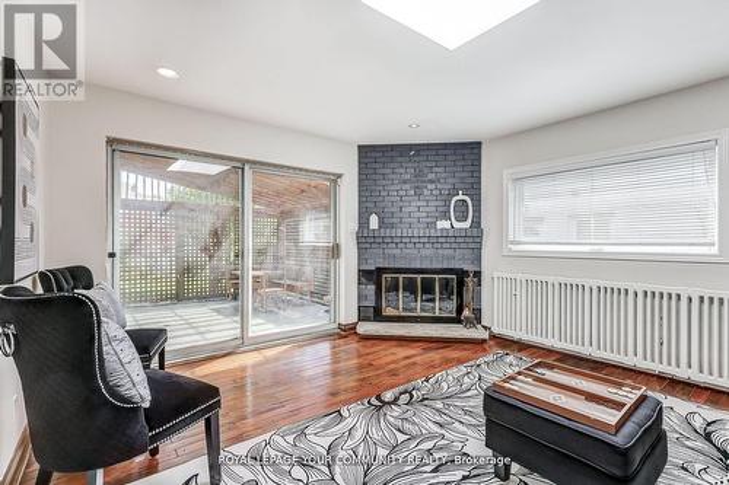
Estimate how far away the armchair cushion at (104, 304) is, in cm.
214.8
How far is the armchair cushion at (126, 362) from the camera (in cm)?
128.4
